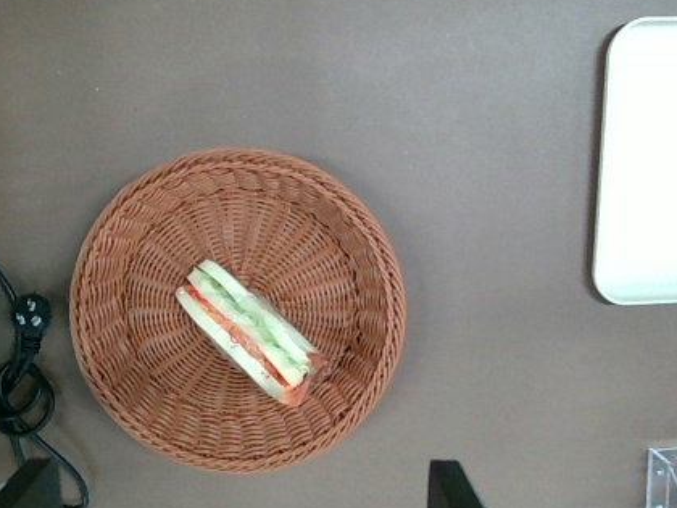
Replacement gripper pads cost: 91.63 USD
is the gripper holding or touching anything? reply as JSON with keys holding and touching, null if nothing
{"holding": null, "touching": null}

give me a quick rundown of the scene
A round brown wicker basket with a wrapped sandwich in it sits on a grey surface. There's a white tray at the right edge and a coiled black cable with a plug on the left. A bit of a clear plastic object shows in the bottom right corner.

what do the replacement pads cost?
The replacement gripper pads cost 91.63 USD.

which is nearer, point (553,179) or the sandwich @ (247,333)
the sandwich @ (247,333)

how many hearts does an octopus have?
An octopus has three hearts.

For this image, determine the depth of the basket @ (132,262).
around 56.1 cm

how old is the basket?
Can't tell from a photo.

